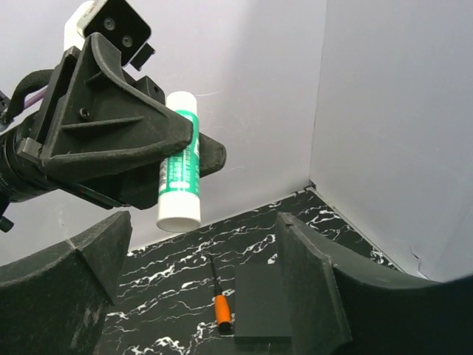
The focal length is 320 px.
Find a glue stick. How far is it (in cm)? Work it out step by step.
Position in the image: (179, 181)
Edge pixels: (162, 162), (199, 162)
Size in the image = 199 - 162 = 37 px
True size ≈ 1.7 cm
Distance = focal length · true size / size in the image = 320 · 1.7 / 37 = 14.7 cm
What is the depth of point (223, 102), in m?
0.710
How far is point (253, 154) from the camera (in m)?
0.824
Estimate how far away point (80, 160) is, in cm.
15.9
